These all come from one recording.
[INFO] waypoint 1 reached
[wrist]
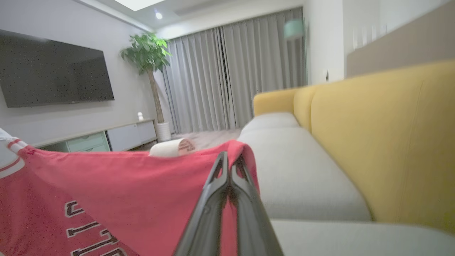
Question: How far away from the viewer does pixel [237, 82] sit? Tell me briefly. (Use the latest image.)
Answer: Roughly 3.59 m.

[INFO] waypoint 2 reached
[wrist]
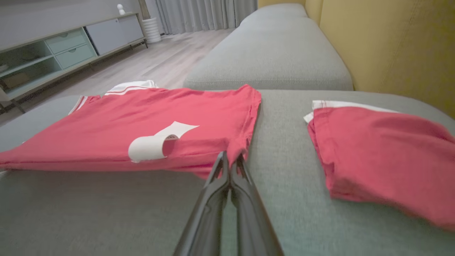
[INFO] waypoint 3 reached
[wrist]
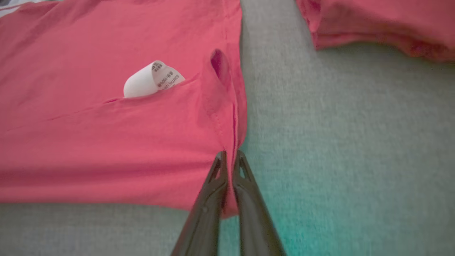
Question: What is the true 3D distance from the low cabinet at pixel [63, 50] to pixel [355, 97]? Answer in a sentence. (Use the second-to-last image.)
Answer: My estimate is 2.48 m.

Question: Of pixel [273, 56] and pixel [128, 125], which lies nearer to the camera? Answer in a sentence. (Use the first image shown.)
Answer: Pixel [128, 125] is closest.

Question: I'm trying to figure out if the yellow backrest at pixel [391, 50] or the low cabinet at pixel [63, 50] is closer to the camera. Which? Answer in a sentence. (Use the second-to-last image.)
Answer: The yellow backrest is the nearer one.

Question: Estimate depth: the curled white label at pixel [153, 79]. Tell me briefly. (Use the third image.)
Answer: 0.12 m from the camera.

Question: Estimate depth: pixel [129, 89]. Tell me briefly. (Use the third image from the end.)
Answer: Maybe 3.01 m.

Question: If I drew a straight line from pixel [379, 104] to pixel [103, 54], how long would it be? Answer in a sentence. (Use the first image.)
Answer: I'd say 3.22 m.

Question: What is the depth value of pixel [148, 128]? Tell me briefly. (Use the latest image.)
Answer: About 0.12 m from the camera.

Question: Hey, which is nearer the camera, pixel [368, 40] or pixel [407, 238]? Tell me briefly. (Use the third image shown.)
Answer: Closer: pixel [407, 238]

